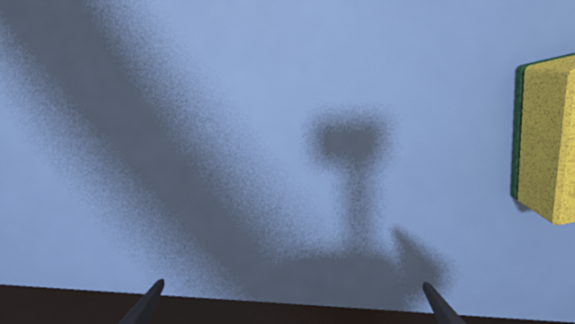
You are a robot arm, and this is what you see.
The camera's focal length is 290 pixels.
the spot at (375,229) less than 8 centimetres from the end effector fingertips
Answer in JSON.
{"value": false}
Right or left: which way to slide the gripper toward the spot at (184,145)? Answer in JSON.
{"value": "left"}
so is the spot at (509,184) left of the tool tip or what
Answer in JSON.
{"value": false}
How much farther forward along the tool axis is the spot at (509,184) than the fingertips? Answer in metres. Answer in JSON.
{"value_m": 0.089}
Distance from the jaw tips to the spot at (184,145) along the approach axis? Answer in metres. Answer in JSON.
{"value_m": 0.087}
